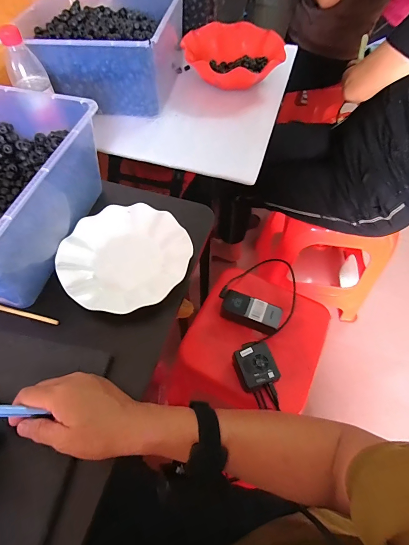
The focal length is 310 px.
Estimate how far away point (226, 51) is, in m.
0.675
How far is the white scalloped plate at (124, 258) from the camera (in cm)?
45.2
